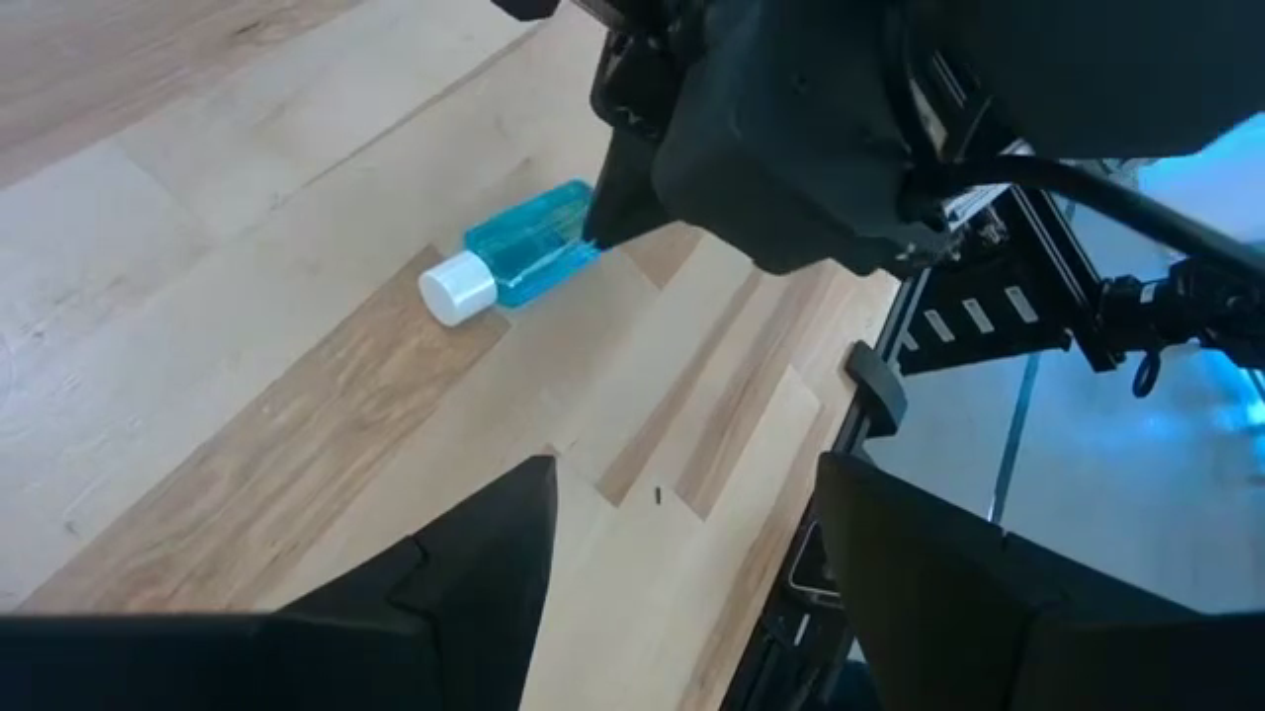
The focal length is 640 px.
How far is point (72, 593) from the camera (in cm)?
17.2
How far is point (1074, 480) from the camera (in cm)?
257.5
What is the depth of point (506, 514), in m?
0.08
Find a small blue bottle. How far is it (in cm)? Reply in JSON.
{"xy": [524, 253], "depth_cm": 25.5}
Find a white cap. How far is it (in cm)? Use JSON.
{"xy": [455, 285], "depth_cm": 23.6}
